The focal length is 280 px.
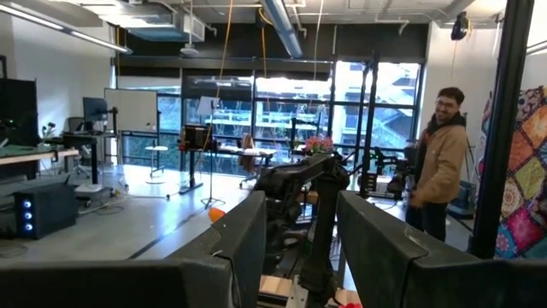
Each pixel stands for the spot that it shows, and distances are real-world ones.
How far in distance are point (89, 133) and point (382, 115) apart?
15.726 ft

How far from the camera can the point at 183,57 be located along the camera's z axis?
5.457 m

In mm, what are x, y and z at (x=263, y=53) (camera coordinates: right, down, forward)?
(-240, -1932, 5172)

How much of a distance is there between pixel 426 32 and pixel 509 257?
385.8cm

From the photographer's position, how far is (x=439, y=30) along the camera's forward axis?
4.610m

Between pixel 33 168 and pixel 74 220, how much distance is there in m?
0.723

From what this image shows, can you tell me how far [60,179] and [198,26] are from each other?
347.9 cm

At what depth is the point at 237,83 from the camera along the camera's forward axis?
5.349 meters

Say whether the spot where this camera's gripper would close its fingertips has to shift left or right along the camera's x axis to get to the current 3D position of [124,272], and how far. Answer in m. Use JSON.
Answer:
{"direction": "left", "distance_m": 0.030}

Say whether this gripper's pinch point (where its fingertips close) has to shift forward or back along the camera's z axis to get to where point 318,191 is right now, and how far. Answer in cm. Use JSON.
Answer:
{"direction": "forward", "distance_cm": 60.8}

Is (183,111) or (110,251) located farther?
(183,111)

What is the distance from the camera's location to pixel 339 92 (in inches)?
202.47

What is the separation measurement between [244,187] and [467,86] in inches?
166.23

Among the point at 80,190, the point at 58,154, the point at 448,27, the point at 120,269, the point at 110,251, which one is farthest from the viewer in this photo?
the point at 448,27

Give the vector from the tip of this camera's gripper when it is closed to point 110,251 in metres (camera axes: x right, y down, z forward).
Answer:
(-1.639, 0.915, 2.583)

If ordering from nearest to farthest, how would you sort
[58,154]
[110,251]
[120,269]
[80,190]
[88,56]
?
[120,269] < [110,251] < [58,154] < [80,190] < [88,56]

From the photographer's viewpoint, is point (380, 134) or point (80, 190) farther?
point (380, 134)

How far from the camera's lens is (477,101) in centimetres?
456.1

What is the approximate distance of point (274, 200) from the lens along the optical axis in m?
0.502

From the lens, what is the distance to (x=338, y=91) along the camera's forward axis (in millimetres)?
5145

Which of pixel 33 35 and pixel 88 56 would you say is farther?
pixel 88 56

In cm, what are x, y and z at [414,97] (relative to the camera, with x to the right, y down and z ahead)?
(249.9, -108.3, 499.6)

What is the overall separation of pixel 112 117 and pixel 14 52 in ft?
5.492

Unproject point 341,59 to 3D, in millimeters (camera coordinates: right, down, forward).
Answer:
(1199, -1794, 5092)

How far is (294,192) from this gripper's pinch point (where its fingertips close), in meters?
0.405

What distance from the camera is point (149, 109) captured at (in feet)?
18.273

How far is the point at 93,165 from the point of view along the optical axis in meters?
4.204
